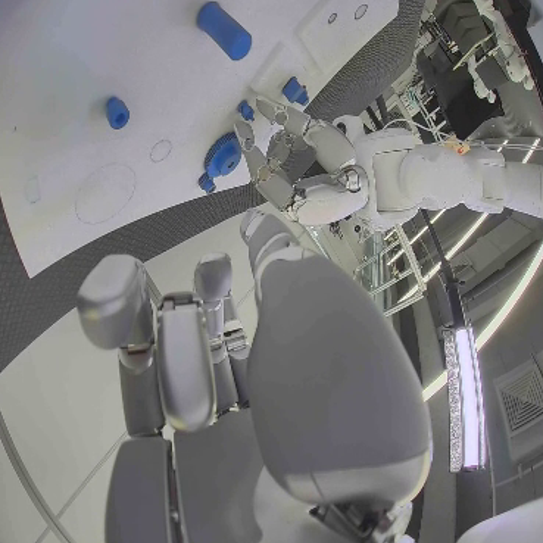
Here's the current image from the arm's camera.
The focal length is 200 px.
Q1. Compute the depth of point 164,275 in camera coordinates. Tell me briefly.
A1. Point 164,275 sits about 39.6 in away.

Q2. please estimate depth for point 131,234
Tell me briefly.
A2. Its depth is about 9.4 in.

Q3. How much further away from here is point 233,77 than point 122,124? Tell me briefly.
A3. I'd say 2.6 in.

